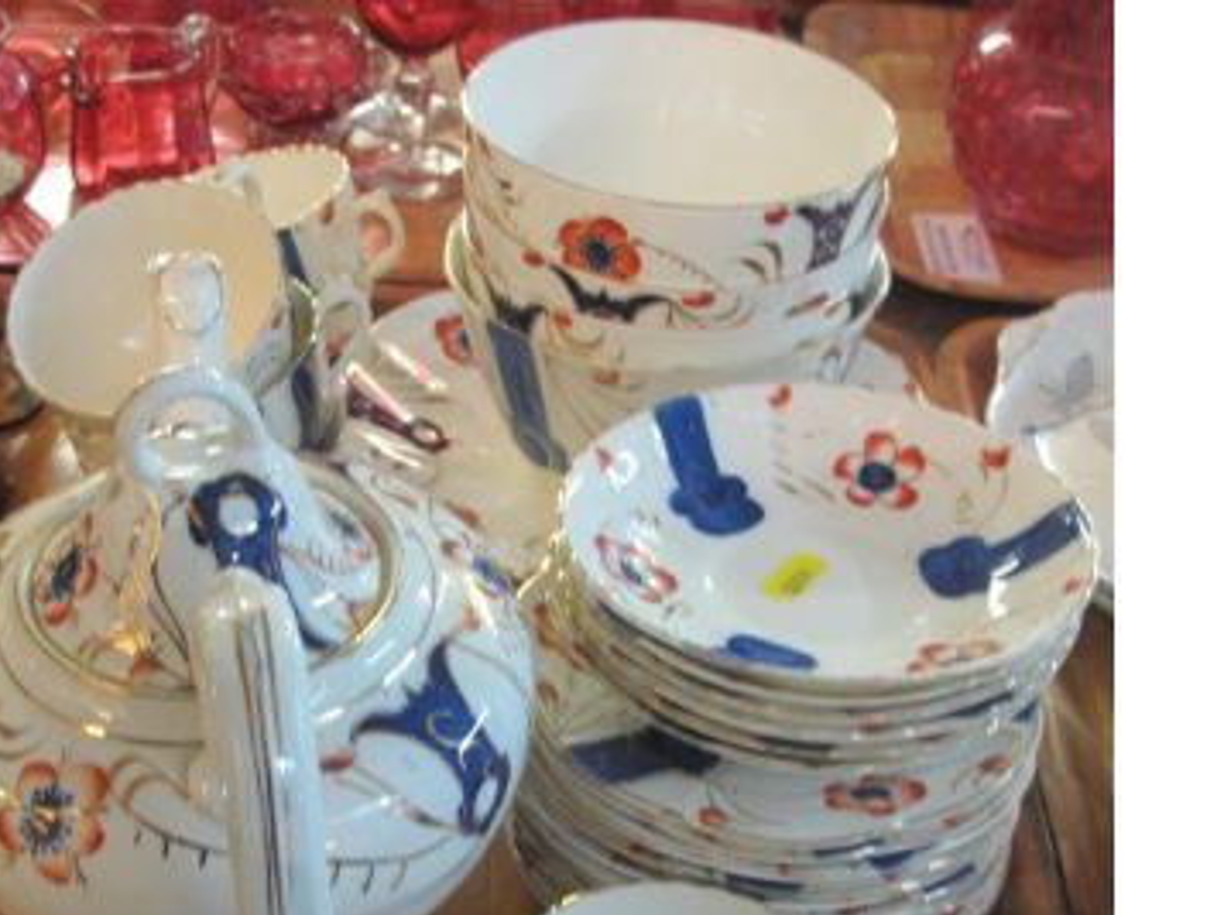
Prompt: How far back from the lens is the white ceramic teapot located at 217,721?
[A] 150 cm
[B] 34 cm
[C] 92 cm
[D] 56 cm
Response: D

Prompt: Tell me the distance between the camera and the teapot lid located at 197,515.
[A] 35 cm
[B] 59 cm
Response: B

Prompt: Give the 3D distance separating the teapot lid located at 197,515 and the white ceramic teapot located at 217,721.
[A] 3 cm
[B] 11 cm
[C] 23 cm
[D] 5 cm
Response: D

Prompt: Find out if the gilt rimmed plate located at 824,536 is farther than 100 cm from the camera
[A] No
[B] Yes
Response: A

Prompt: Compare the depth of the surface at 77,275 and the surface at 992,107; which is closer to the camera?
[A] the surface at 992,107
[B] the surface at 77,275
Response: B

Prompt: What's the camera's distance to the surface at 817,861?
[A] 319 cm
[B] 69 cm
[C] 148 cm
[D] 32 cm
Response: B

